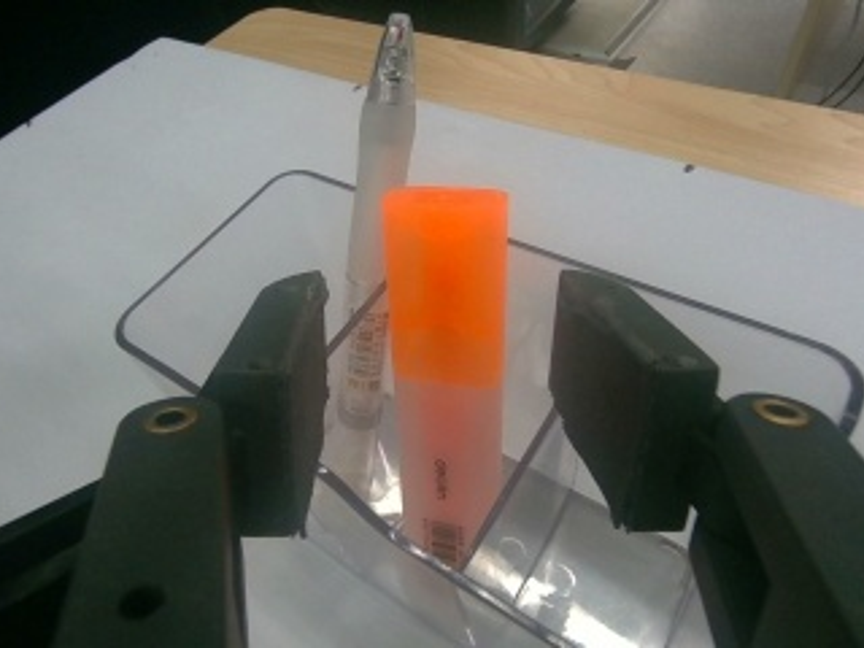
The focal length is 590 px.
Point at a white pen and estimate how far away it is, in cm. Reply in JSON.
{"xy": [390, 101], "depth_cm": 11.6}
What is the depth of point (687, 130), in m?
0.324
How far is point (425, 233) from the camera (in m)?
0.112
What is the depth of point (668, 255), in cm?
24.4
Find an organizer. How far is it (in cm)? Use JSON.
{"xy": [565, 581], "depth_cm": 17.1}
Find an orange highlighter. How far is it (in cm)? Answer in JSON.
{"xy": [444, 222], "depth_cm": 11.0}
